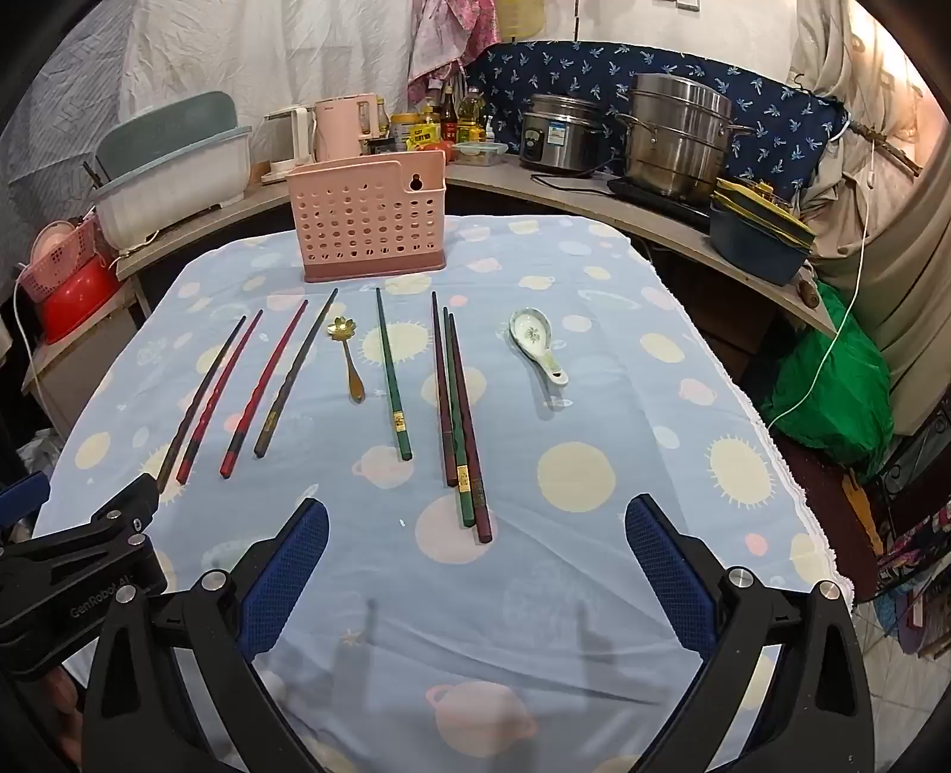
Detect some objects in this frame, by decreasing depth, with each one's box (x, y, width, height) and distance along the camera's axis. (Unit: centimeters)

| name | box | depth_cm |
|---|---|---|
| sauce bottle | [439, 84, 19, 59] | 107.2 |
| silver rice cooker | [519, 94, 85, 80] | 84.6 |
| pink electric kettle | [314, 93, 66, 69] | 78.2 |
| stainless steel steamer pot | [616, 74, 136, 131] | 57.1 |
| pink plastic basket | [287, 150, 159, 132] | 37.5 |
| white ceramic spoon | [509, 308, 60, 78] | 34.4 |
| gold metal spoon | [328, 317, 37, 86] | 33.6 |
| chopstick | [432, 291, 27, 197] | 27.3 |
| chopstick | [376, 288, 36, 173] | 25.0 |
| chopstick | [254, 288, 84, 170] | 24.6 |
| chopstick | [177, 310, 86, 175] | 22.9 |
| chopstick | [443, 307, 33, 221] | 22.7 |
| chopstick | [219, 298, 89, 181] | 21.9 |
| chopstick | [448, 314, 45, 229] | 20.1 |

